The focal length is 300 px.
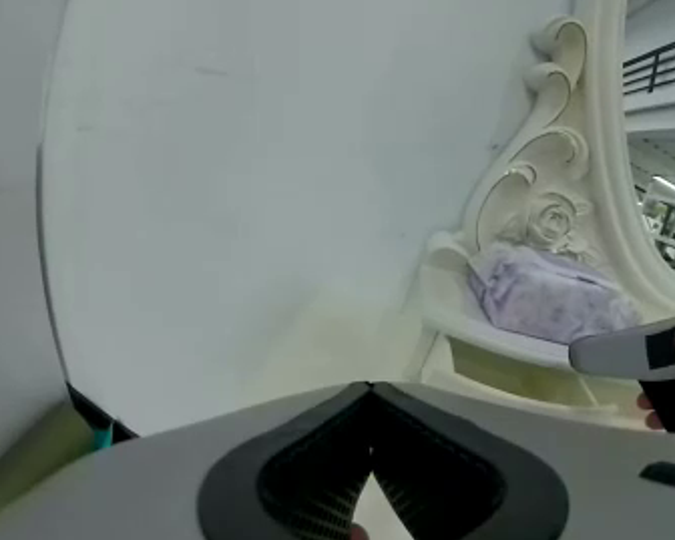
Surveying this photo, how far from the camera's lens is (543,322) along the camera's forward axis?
22.7cm

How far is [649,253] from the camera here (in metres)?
0.262

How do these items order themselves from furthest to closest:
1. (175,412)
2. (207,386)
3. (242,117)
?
(175,412) → (207,386) → (242,117)

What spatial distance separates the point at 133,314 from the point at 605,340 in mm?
705

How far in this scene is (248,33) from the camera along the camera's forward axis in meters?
0.331

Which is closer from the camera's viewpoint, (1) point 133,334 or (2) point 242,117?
(2) point 242,117

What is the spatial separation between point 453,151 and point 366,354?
0.838 ft

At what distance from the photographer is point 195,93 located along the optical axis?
377 millimetres

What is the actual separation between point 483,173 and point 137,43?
0.564 meters

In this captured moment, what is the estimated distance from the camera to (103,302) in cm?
57.9

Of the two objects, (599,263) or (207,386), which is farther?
(207,386)

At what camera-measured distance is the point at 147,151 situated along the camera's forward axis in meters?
0.427

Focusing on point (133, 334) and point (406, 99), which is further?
point (133, 334)

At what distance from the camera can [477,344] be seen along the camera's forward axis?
0.231 meters

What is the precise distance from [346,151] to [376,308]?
212mm

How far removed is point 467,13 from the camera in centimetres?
26.4

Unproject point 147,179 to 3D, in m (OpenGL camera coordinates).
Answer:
(-0.312, 0.140, -0.444)

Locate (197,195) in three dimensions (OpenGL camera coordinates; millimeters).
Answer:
(-211, 108, -430)

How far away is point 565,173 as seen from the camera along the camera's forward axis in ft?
0.896

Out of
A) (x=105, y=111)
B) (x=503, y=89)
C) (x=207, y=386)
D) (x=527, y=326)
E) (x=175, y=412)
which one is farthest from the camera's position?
(x=175, y=412)

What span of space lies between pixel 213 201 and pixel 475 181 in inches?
14.24

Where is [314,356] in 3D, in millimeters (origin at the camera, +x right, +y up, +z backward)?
(-23, -86, -302)

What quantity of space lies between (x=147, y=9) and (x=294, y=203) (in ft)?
1.352
